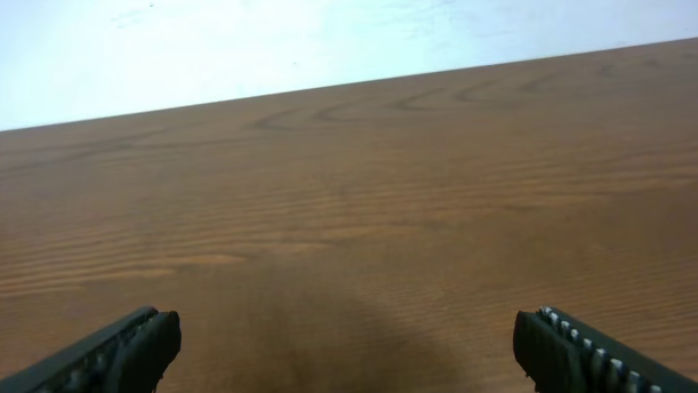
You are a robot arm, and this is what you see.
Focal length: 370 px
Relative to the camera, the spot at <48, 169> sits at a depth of 460 mm.
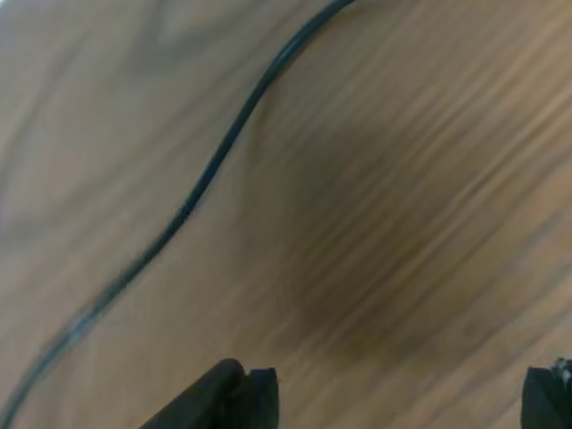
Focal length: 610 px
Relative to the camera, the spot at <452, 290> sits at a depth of 204 mm.
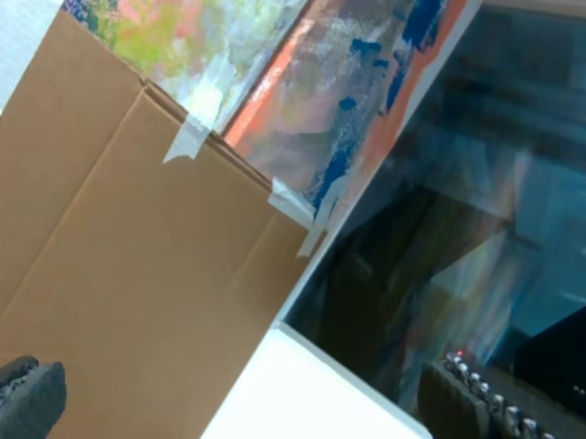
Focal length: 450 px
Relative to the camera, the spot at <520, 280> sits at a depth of 867 mm.
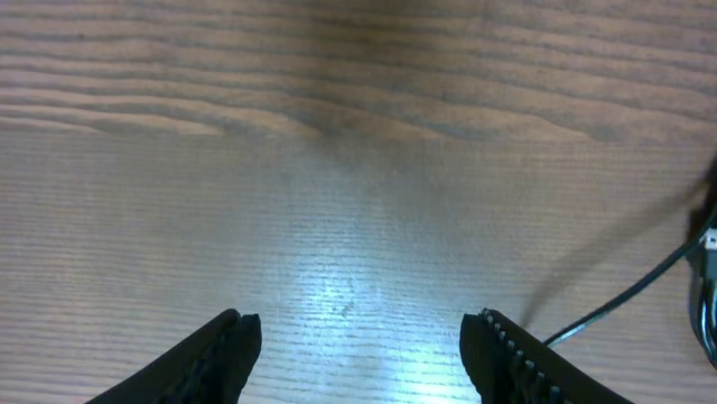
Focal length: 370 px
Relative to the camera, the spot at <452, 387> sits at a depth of 234 mm.
